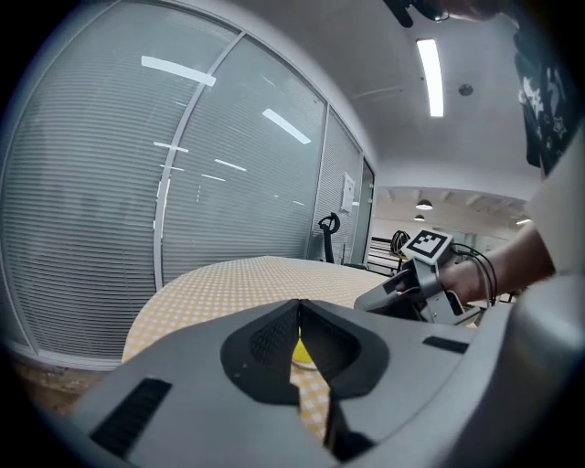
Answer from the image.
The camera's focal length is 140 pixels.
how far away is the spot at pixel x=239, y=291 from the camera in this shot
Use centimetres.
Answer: Roughly 37.1 cm.
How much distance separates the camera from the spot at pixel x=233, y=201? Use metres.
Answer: The spot at pixel x=233, y=201 sits about 0.716 m away.
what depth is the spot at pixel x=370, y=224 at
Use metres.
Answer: Somewhere near 2.672 m.
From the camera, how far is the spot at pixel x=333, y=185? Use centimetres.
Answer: The depth is 140.6 cm.
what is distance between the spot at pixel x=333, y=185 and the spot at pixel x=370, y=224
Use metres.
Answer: That's roughly 1.768 m.
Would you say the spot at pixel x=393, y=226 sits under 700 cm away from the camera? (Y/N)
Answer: Y
